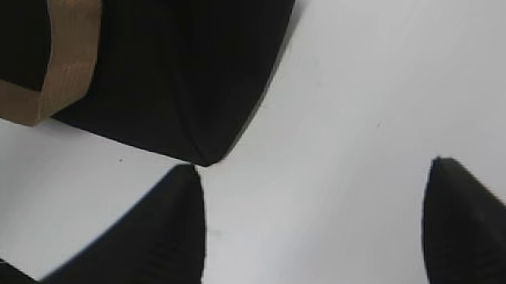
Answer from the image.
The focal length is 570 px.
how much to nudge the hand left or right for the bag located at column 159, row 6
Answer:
Close to 7.4cm to the left.
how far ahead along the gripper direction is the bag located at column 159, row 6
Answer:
17.2cm.
